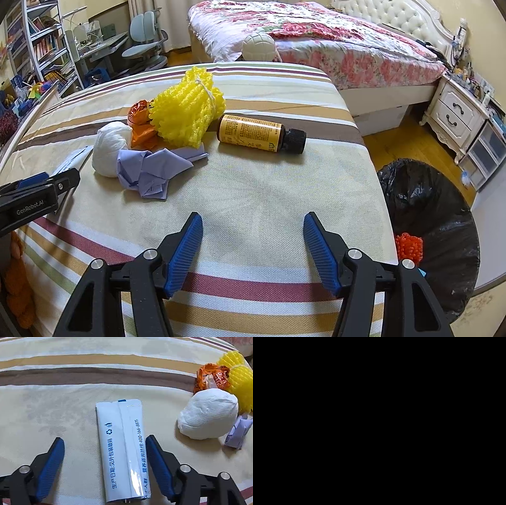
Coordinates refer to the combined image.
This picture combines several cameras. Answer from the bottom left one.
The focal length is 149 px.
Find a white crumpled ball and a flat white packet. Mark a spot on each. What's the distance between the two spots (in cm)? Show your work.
White crumpled ball: at (209, 416), depth: about 10.1 cm
Flat white packet: at (123, 450), depth: about 10.5 cm
Difference in the image plane: about 7.7 cm
Depth difference = 10.5 - 10.1 = 0.4 cm
Total distance = sqrt(difference in the image plane^2 + depth difference^2) = sqrt(7.7^2 + 0.4^2) = 7.7 cm
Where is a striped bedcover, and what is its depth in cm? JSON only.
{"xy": [29, 384], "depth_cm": 16.5}
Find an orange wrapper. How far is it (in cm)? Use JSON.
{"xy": [211, 377], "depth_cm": 12.6}
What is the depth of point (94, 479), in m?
0.104
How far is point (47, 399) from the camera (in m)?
0.151
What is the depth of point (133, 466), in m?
0.097
